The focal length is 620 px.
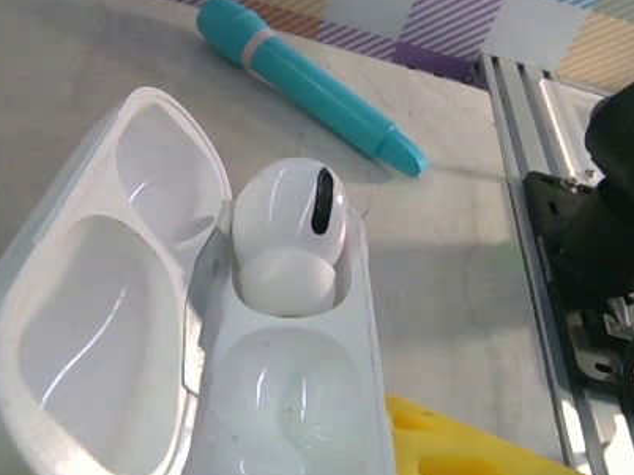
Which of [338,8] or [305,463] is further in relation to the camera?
[338,8]

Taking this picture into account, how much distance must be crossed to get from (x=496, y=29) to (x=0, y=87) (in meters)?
0.49

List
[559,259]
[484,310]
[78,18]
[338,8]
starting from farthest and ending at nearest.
[338,8] > [78,18] > [559,259] > [484,310]

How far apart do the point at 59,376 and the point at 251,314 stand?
0.03m

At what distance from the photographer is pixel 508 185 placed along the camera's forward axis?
51.1 cm

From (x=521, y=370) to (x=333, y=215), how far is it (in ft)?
1.07

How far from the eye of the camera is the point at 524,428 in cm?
34.8

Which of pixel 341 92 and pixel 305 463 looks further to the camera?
pixel 341 92

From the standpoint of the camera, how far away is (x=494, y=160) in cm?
53.0

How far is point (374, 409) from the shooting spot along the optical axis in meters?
0.07

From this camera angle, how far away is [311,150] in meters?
0.47

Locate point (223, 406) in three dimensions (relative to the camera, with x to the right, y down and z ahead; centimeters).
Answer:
(-1.0, 1.7, 6.5)

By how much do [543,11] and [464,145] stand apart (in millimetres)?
223

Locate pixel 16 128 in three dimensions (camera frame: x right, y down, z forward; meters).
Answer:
(-0.203, -0.073, 0.401)

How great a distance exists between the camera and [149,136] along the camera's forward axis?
0.08 meters

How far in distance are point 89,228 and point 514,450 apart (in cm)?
5.4

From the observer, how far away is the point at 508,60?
2.242ft

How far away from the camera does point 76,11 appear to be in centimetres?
52.3

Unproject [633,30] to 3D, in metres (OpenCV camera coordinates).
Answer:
(0.330, -0.216, 0.654)

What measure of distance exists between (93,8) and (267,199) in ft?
1.75

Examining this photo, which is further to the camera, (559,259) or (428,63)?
(428,63)

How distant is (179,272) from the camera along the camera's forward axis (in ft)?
0.23

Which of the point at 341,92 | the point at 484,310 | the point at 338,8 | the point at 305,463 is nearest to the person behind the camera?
the point at 305,463
